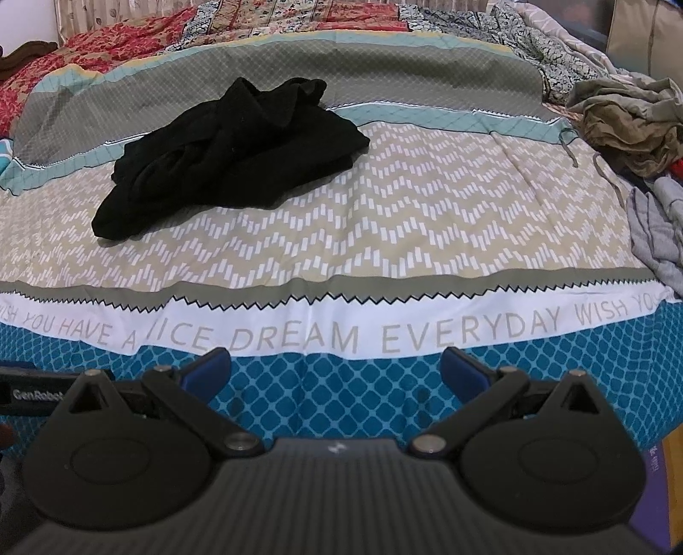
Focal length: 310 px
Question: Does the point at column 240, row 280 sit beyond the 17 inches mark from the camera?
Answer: no

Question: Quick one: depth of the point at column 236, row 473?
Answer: 2 inches

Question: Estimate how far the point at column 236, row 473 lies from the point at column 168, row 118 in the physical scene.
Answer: 25 inches

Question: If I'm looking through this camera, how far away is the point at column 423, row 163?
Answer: 13 inches

